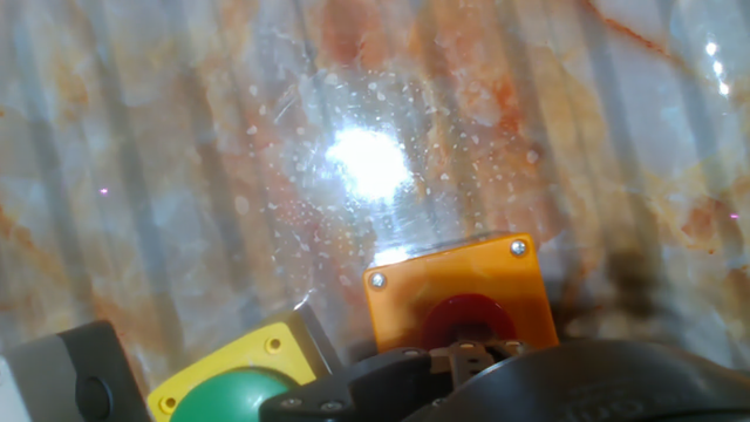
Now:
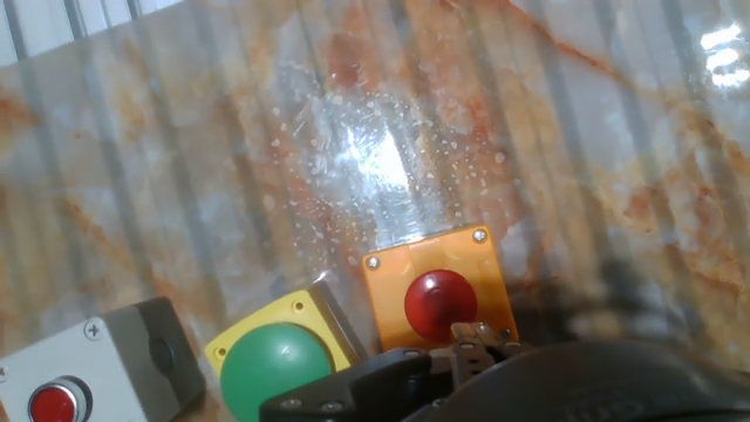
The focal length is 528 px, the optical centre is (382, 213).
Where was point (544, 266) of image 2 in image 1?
[585, 293]
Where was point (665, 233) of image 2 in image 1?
[731, 256]
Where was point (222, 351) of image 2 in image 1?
[170, 401]
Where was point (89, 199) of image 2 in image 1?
[14, 195]
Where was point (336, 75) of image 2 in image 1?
[331, 48]
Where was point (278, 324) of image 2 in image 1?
[246, 369]
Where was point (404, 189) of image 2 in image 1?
[413, 192]
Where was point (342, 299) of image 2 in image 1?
[331, 328]
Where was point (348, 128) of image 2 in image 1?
[344, 114]
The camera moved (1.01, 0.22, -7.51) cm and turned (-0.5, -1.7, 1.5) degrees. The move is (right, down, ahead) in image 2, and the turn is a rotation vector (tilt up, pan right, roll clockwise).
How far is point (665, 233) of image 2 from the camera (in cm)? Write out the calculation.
Match in image 1: (731, 256)
Lens distortion: small
Without the rotation = (731, 256) rotated by (0.5, 1.7, -1.5) degrees = (755, 243)
Disparity in x = 755 - 665 = 90 px
Pixels from centre = 755 - 382 = 373 px
Depth = (focal length * move right - pixels from centre * move ahead) / disparity = (528 * 1.01 - 373 * (-7.51)) / 90 = (533.28 - (-2801.23)) / 90 = 3334.51 / 90 = 37.1 cm
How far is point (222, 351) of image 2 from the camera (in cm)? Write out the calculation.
Match in image 1: (170, 401)
Lens distortion: small
Without the rotation = (170, 401) rotated by (0.5, 1.7, -1.5) degrees = (193, 399)
Disparity in y = 399 - 351 = 48 px
Pixels from centre = 399 - 213 = 186 px
Depth = (focal length * move down - pixels from centre * move ahead) / disparity = (528 * 0.22 - 186 * (-7.51)) / 48 = (116.16 - (-1396.86)) / 48 = 1513.02 / 48 = 31.5 cm
